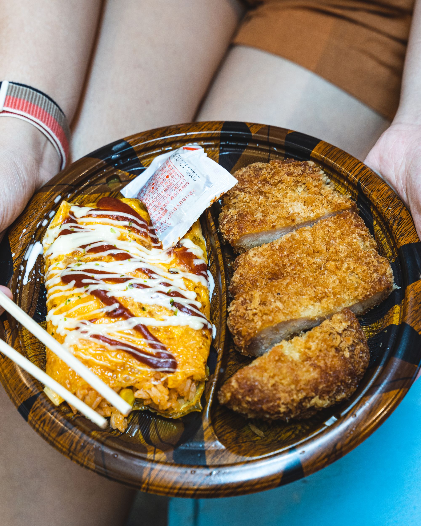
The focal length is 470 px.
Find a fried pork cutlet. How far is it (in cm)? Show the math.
Pixel: (305, 281)
Endpoints: (228, 322), (376, 246)
Span in the image = sqrt((376 - 228)^2 + (322 - 246)^2) = 166 px
Real span: about 8.6 cm
Distance from the camera = focal length * real span / span in the image = 470 * 8.6 / 166 = 24.3 cm
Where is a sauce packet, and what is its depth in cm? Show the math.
Pixel: (179, 189)
Endpoints: (149, 214), (213, 161)
Span in the image = sqrt((213 - 149)^2 + (214 - 161)^2) = 83 px
Real span: about 4.7 cm
Distance from the camera = focal length * real span / span in the image = 470 * 4.7 / 83 = 26.6 cm
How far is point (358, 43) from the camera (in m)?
0.328
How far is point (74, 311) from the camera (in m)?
0.233
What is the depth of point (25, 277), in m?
0.252
